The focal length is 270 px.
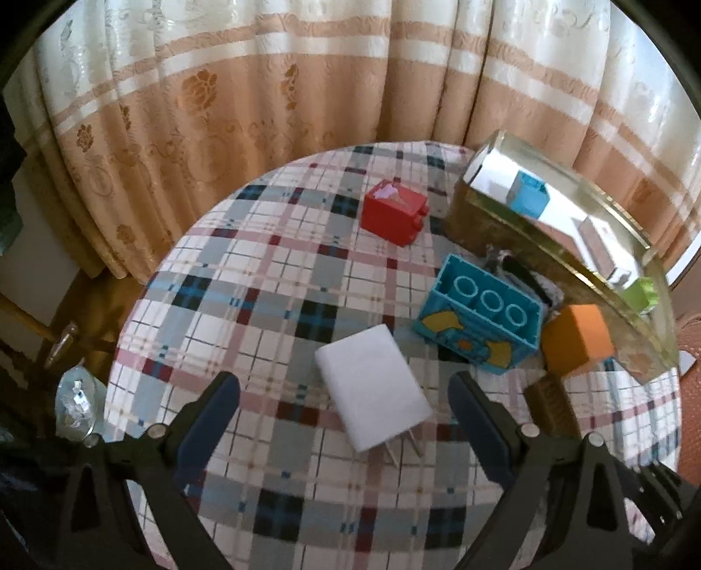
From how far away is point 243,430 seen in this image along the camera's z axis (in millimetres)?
114

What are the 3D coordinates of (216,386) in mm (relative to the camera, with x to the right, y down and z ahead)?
(-47, 32, 88)

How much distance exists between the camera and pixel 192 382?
122mm

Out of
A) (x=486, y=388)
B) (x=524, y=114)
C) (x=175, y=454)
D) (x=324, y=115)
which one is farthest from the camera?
(x=324, y=115)

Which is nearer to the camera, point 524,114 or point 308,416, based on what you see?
point 308,416

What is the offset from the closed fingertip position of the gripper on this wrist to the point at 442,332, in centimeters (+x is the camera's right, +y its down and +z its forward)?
(5.4, -1.7, 0.7)

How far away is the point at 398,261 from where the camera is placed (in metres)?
0.185

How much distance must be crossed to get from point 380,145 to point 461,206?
0.158 meters

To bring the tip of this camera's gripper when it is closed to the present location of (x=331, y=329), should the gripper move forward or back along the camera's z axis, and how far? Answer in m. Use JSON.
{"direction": "forward", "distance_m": 0.021}

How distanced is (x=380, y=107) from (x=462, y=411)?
15.61 inches

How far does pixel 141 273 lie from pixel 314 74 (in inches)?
33.19

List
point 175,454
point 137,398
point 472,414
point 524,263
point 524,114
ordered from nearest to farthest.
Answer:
point 175,454 < point 472,414 < point 137,398 < point 524,263 < point 524,114

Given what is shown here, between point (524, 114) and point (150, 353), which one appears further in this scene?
point (524, 114)

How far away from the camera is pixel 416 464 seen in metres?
0.112

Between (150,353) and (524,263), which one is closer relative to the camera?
(150,353)

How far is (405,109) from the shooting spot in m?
0.318

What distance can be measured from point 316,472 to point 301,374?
0.169ft

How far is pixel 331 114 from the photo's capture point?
37.8 cm

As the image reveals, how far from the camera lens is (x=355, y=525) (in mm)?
93

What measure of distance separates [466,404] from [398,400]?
0.110ft

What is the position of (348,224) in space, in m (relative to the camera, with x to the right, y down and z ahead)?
(0.005, -0.058, 0.200)

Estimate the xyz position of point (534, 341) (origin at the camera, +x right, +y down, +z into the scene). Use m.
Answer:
(0.097, 0.021, 0.109)

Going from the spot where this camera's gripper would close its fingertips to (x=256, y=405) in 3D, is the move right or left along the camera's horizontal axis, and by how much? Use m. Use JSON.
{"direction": "left", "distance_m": 0.043}

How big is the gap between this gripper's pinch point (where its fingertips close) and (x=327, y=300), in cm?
4.7

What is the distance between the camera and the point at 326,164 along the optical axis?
24.2cm

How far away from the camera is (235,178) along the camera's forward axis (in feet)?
1.654

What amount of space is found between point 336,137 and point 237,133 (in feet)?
0.685
